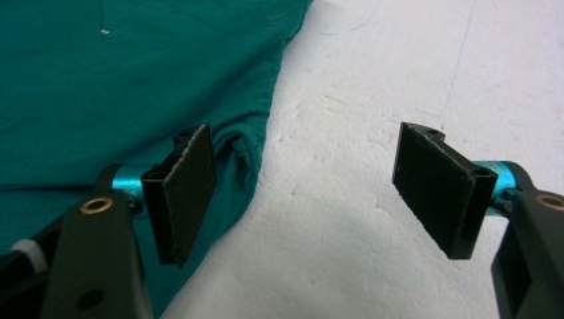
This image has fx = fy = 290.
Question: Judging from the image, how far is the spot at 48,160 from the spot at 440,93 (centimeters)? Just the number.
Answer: 21.8

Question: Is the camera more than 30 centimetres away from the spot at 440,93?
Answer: No

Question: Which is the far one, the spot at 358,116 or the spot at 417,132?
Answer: spot at 358,116

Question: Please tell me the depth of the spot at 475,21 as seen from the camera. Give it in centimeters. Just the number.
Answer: 22.4

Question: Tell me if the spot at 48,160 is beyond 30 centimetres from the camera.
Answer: No

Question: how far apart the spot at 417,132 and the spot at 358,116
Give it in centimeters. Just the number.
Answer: 7.2

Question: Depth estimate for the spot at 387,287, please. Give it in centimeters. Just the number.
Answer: 10.8

